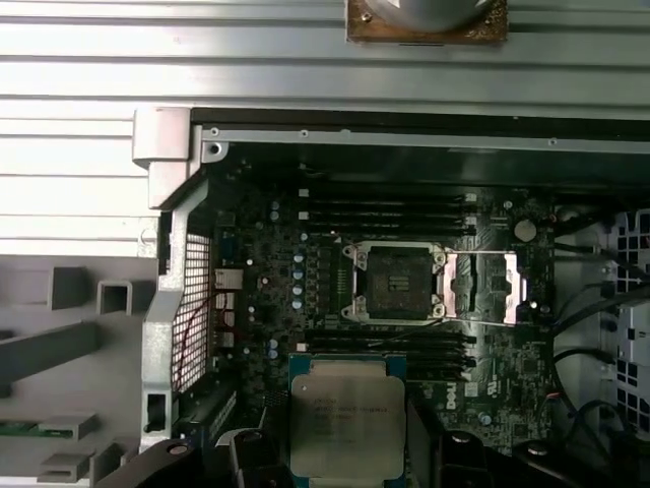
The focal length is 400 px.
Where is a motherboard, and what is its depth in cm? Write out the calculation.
Pixel: (432, 275)
Edges: (215, 309), (547, 322)
Apparent size = sqrt((547 - 215)^2 + (322 - 309)^2) = 332 px
Physical size ≈ 29.9 cm
Depth = focal length * physical size / apparent size = 400 * 29.9 / 332 = 36.0 cm
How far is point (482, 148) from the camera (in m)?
0.22
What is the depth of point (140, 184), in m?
0.39
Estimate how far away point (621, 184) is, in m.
0.34
